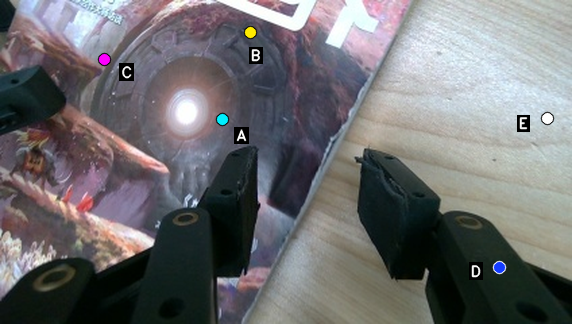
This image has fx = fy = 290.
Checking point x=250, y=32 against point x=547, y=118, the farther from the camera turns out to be point x=250, y=32.
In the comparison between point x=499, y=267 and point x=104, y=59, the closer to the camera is point x=499, y=267.
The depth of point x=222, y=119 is 5.1 inches.
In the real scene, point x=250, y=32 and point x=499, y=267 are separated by 4.6 inches, point to point.
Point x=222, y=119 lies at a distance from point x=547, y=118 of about 4.8 inches.
